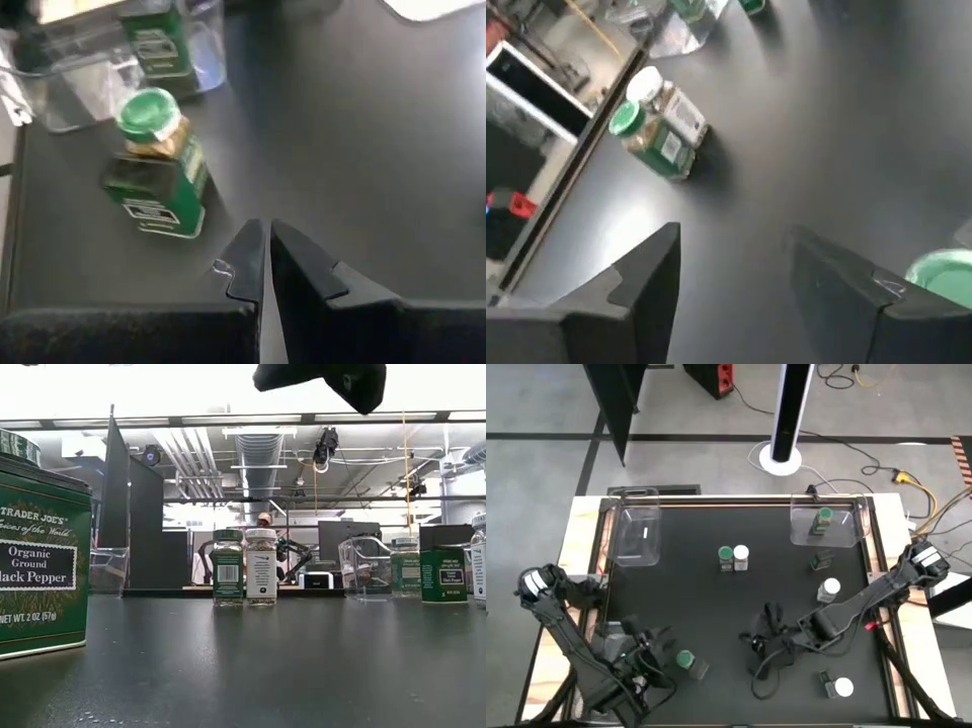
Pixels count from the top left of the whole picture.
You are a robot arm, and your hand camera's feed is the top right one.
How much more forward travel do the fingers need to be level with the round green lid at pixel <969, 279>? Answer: 23 mm or so.
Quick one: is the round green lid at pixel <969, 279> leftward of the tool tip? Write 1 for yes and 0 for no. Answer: 0
